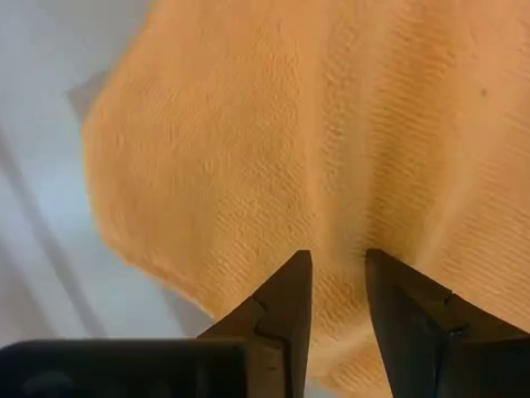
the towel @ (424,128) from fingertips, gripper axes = 2.3cm to the right, then 3.9cm up, then 0.4cm forward
